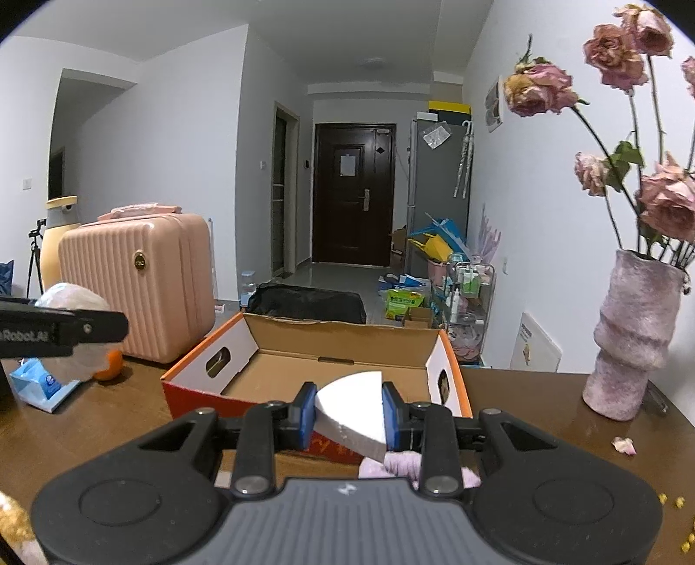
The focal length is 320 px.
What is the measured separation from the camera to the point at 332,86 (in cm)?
369.5

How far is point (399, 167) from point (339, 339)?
14.314 ft

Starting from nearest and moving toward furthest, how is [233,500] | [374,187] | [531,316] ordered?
[233,500] < [531,316] < [374,187]

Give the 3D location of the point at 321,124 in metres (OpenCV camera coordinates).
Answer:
(-0.404, -2.784, 4.175)

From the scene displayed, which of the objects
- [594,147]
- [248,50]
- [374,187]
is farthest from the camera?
[374,187]

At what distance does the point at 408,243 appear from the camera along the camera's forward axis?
2.85m

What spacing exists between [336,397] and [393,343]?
38.3 centimetres

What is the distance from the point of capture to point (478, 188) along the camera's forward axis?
227.2cm

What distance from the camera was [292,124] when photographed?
11.731ft

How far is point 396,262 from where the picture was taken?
4410 millimetres

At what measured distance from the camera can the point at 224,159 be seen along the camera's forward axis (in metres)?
2.40

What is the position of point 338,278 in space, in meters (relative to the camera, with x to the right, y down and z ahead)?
(-0.129, -0.446, 4.129)

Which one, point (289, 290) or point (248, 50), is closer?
point (289, 290)

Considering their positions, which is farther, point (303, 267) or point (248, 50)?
point (303, 267)

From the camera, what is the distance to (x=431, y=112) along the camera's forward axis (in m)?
2.56

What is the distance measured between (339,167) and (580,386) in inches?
179.53

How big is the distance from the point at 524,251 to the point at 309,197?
3663mm

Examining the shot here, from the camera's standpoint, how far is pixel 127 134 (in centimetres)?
238.0

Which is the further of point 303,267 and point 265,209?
point 303,267

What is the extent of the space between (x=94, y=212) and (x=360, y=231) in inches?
144.33

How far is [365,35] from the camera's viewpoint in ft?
7.47

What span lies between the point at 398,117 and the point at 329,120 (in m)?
1.01

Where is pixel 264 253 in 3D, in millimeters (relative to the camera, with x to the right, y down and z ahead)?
(-897, -648, 3346)
